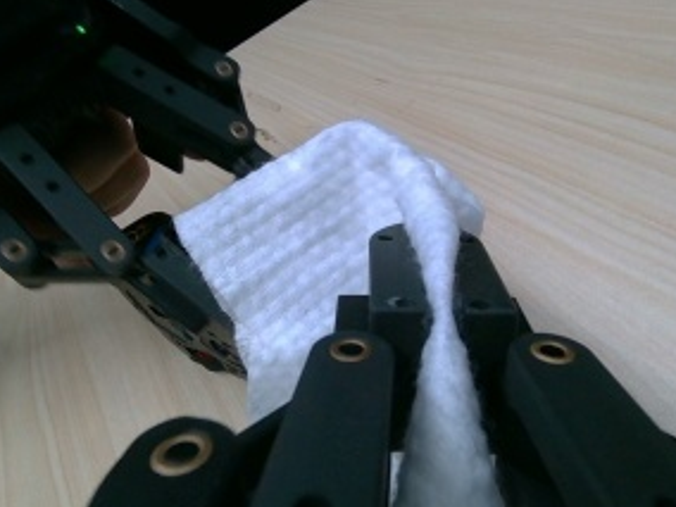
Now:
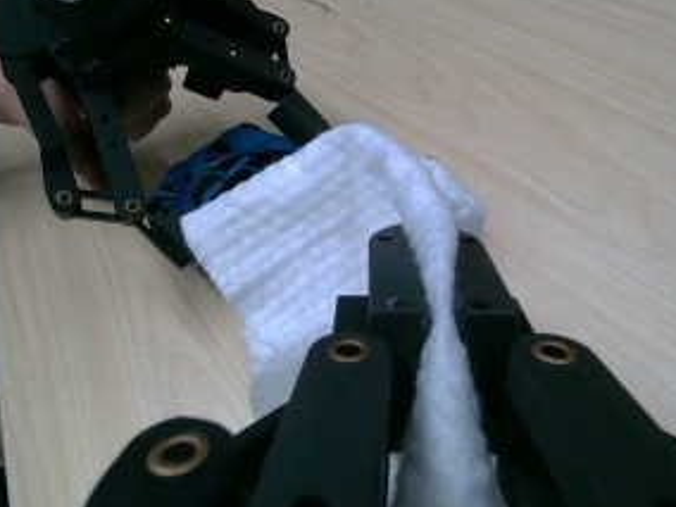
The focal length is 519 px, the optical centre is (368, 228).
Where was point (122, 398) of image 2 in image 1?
out of view
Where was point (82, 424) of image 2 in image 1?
out of view
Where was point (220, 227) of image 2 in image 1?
moved
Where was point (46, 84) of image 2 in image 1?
moved
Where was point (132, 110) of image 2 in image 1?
moved
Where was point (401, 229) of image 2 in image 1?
moved
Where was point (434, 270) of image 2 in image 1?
moved
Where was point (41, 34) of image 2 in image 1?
moved
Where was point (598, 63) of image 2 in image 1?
[560, 188]
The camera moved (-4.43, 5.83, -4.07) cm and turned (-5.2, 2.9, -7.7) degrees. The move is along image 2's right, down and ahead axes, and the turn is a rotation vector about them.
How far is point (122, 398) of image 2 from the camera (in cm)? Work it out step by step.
In image 1: out of view, so can't triangulate
Depth by eye ≈ 19.1 cm
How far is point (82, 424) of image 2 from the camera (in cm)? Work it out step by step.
In image 1: out of view, so can't triangulate
Depth by eye ≈ 18.7 cm
